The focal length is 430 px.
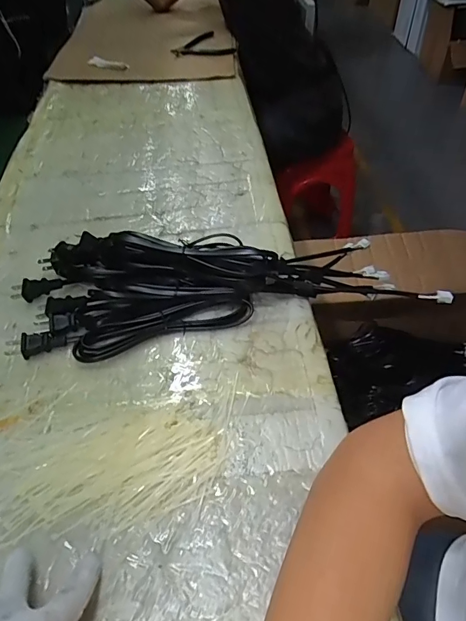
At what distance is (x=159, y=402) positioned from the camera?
0.40 meters

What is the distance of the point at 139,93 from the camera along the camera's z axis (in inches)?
34.51

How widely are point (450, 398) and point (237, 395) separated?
7.48 inches

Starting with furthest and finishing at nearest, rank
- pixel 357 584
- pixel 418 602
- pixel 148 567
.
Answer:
pixel 418 602 → pixel 148 567 → pixel 357 584

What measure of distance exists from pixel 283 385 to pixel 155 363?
13.1 centimetres

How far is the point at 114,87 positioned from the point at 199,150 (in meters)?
0.33

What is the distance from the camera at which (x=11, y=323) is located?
47.2 centimetres

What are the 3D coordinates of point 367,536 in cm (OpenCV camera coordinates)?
(8.7, 14.6, 27.7)

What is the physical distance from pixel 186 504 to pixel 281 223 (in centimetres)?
37.8

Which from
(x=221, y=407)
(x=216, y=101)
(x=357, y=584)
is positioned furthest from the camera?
(x=216, y=101)

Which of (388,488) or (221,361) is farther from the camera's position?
(221,361)

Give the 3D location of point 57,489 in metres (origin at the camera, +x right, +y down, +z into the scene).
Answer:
(-0.142, 0.145, 0.347)

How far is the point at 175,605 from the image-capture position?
0.30 meters

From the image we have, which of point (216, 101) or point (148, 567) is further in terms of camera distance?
point (216, 101)

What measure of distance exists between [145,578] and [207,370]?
0.18m

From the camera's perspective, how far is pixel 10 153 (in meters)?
0.71

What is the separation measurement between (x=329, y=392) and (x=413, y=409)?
13.1cm

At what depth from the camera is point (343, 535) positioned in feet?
0.92

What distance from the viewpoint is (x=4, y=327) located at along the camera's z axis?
471 millimetres

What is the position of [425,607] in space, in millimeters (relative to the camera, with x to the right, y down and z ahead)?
(201, 310, 447)

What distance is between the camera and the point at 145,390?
0.42 metres

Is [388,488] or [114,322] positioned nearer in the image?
[388,488]

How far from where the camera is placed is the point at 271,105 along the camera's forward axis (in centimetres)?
114.0
